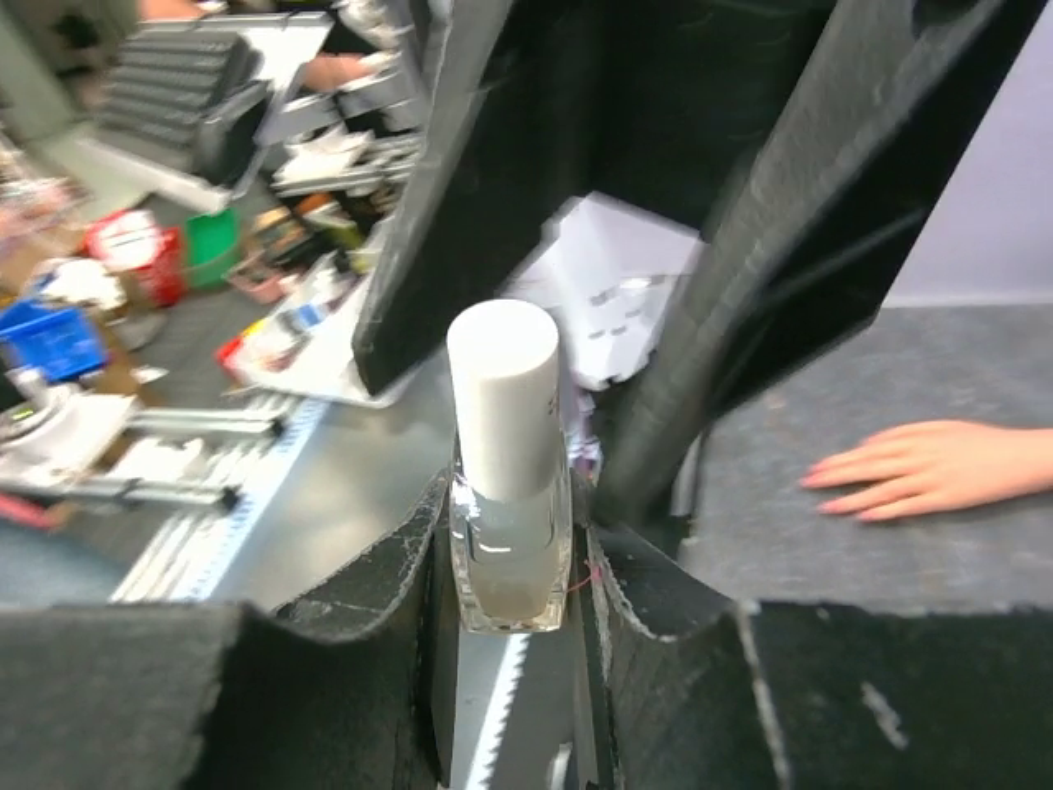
**Question:** If a horizontal line sweeps up the photo from its bottom edge, which would it touch first, the small bottle located at column 510, row 486 or the smooth white cylindrical cap located at column 502, row 344?
**Answer:** The small bottle.

**Question:** After applying np.flipud to the image, which would appear higher, the small bottle located at column 510, row 486 or the smooth white cylindrical cap located at column 502, row 344?
**Answer:** The small bottle.

